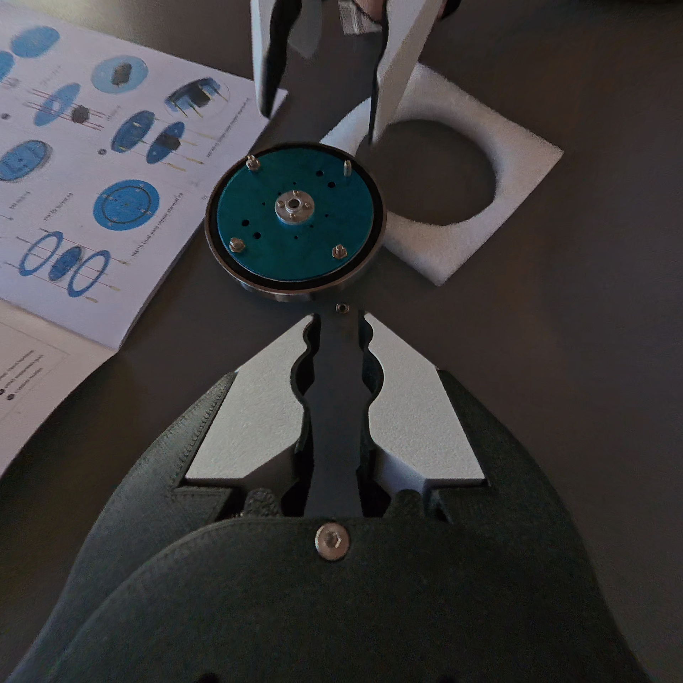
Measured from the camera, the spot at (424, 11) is 12.5 cm away.
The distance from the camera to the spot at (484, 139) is 18.4 cm.
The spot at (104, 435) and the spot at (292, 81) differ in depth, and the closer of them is the spot at (104, 435).
